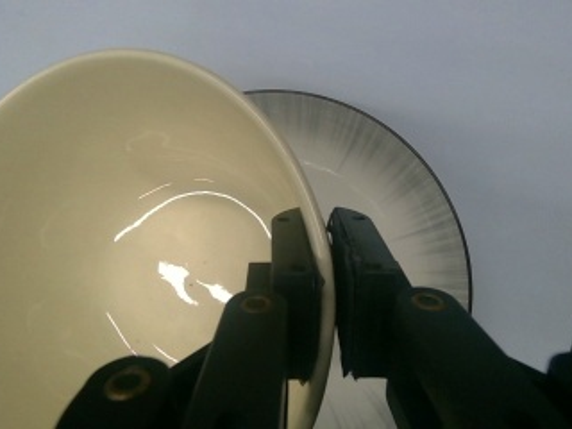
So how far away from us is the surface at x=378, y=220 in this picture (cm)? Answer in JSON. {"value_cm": 19.2}
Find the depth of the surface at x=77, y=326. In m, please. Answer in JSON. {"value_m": 0.169}
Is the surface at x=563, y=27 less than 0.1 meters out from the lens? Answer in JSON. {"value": false}
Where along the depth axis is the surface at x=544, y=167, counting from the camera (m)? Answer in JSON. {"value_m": 0.192}
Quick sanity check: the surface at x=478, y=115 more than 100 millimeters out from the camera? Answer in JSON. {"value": true}
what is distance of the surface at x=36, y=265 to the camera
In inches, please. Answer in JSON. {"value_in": 6.5}
